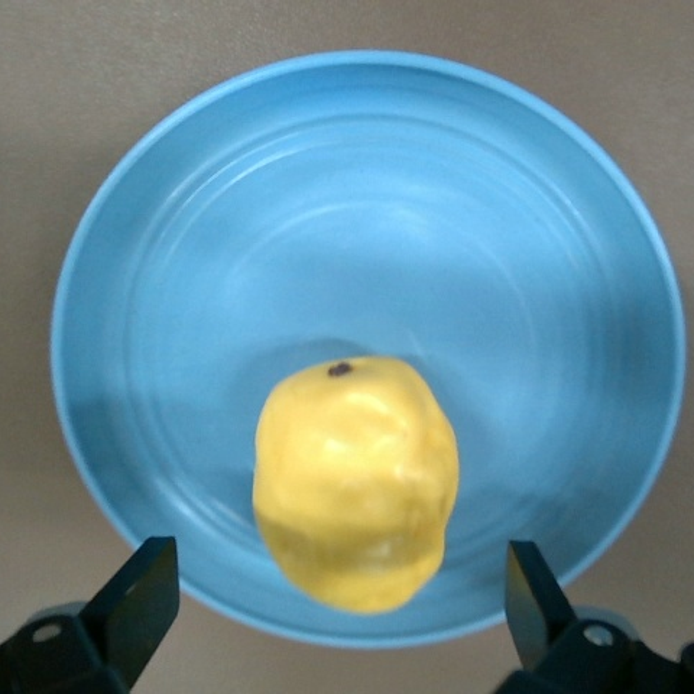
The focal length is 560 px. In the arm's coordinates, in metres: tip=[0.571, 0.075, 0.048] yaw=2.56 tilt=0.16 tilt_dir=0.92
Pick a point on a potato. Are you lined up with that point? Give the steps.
Potato: pixel (356, 486)
Spot straight below the gripper: (347, 552)
Gap right in the picture ≈ 0.003 m
Gap up in the picture ≈ 0.024 m
Picture right, in the arm's axes = (cos(yaw), sin(yaw)) = (cos(2.56), sin(2.56)) = (-0.836, 0.549)
Picture up, in the arm's axes = (-sin(yaw), cos(yaw)) = (-0.549, -0.836)
Move = gap right · picture right + gap up · picture up = 0.003 · (-0.836, 0.549) + 0.024 · (-0.549, -0.836) = (-0.016, -0.018) m
Goal = tip + move = (0.571, 0.075) + (-0.016, -0.018) = (0.555, 0.057) m
Length of the move = √((-0.016)² + (-0.018)²) = 0.024 m
Lined up (within 0.02 m)? 0.024 ≥ 0.02, so no
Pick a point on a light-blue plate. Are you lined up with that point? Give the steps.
Light-blue plate: pixel (496, 216)
Spot straight below the gripper: (347, 552)
Gap right in the picture ≈ 0.047 m
Gap up in the picture ≈ 0.093 m
Picture right, in the arm's axes = (cos(yaw), sin(yaw)) = (cos(2.56), sin(2.56)) = (-0.836, 0.549)
Picture up, in the arm's axes = (-sin(yaw), cos(yaw)) = (-0.549, -0.836)
Move = gap right · picture right + gap up · picture up = 0.047 · (-0.836, 0.549) + 0.093 · (-0.549, -0.836) = (-0.090, -0.052) m
Goal = tip + move = (0.571, 0.075) + (-0.090, -0.052) = (0.481, 0.023) m
Length of the move = √((-0.090)² + (-0.052)²) = 0.104 m
Lined up (within 0.02 m)? 0.104 ≥ 0.02, so no
